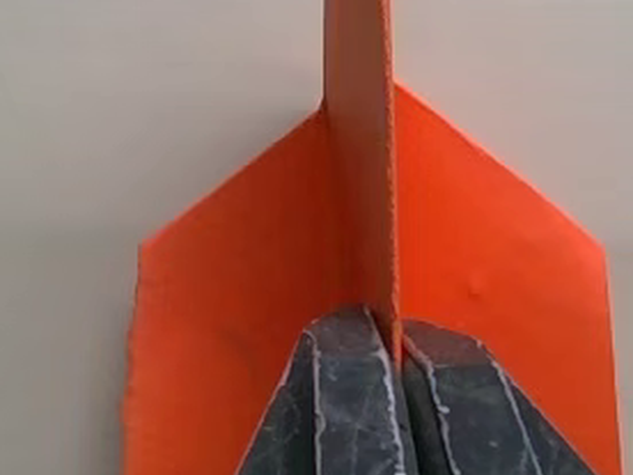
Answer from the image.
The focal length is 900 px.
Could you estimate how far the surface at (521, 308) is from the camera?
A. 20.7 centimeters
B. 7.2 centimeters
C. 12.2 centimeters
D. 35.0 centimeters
C.
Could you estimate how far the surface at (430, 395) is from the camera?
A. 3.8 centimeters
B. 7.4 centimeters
B.
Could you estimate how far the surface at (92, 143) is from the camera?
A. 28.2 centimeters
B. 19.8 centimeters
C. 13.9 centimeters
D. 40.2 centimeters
C.
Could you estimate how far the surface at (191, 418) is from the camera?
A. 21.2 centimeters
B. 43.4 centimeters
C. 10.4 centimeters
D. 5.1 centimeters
C.
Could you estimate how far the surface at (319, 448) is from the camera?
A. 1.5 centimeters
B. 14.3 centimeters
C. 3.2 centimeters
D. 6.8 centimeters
D.
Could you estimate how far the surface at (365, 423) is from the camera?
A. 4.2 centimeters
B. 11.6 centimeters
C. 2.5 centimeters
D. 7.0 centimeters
D.
